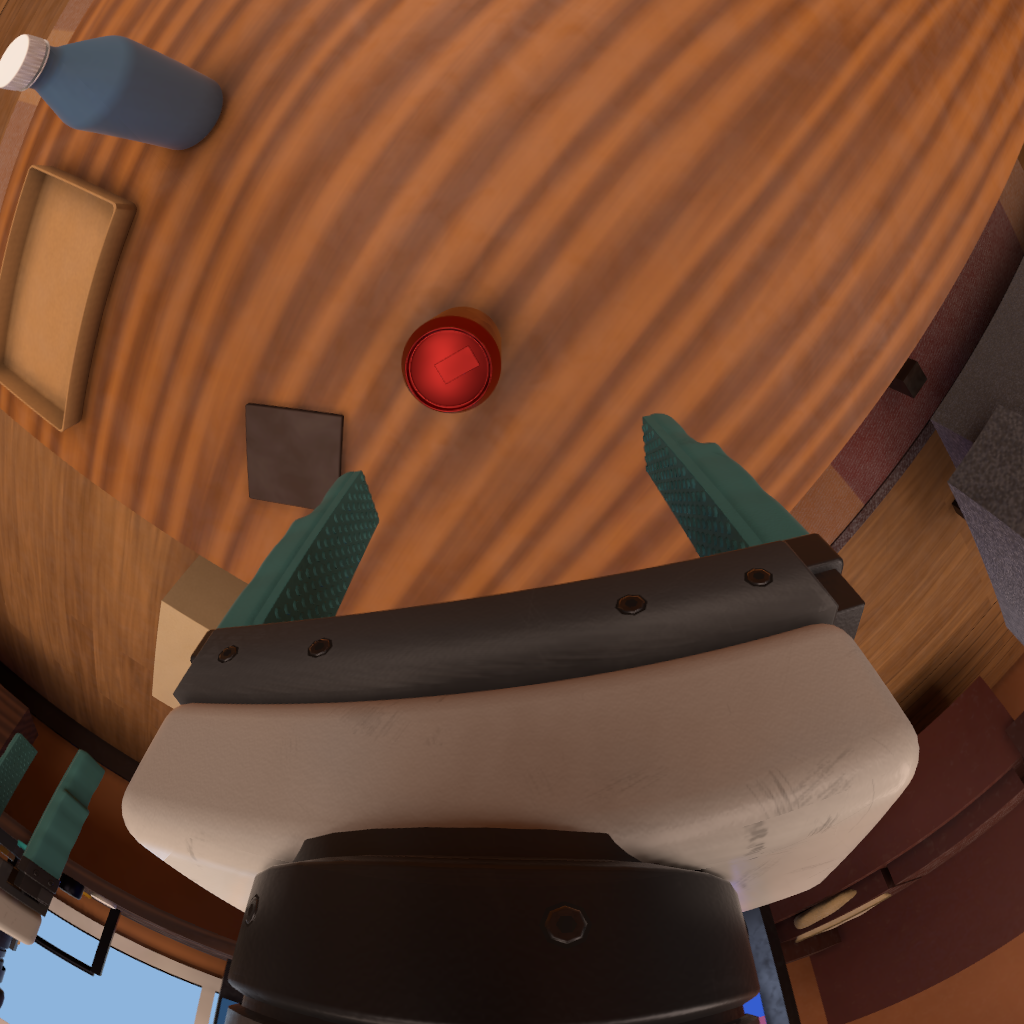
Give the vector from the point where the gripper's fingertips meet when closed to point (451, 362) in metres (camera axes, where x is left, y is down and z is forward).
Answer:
(0.033, -0.073, 0.090)

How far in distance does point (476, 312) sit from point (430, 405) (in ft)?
0.312

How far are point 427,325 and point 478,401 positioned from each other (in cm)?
5.7

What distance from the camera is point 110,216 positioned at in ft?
0.943

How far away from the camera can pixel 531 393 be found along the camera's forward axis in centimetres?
40.3

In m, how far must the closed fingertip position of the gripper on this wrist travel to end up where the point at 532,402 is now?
0.236

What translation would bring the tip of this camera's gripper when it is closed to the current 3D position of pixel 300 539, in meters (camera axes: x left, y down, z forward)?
(0.061, 0.025, -0.049)

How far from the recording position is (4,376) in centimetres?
32.8

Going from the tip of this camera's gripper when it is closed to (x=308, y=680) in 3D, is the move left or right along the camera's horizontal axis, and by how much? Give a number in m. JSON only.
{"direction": "left", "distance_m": 0.028}

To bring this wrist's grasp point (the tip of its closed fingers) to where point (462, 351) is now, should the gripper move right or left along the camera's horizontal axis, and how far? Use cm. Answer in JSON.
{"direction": "left", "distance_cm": 2.6}

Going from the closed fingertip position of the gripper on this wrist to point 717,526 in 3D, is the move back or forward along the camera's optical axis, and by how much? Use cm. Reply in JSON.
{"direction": "back", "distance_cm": 7.7}

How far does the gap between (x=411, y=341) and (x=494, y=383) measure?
2.29 inches

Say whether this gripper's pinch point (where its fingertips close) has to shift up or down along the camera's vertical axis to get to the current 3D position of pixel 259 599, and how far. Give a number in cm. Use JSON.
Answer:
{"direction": "down", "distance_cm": 3.9}

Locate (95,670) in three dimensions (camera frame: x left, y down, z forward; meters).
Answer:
(1.640, 0.624, 1.300)

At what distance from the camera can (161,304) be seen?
1.123ft

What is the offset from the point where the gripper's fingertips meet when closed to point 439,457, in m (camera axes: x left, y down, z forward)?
(0.063, -0.033, 0.244)

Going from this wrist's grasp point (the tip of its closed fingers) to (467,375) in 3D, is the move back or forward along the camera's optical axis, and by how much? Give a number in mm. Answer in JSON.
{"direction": "forward", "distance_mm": 95}

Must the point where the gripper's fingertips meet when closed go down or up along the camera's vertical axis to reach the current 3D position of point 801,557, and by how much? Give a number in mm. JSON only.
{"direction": "down", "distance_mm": 25}

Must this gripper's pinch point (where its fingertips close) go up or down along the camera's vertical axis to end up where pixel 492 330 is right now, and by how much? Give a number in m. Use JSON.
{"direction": "up", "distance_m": 0.106}

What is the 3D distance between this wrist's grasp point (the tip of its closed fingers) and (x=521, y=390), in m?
0.234
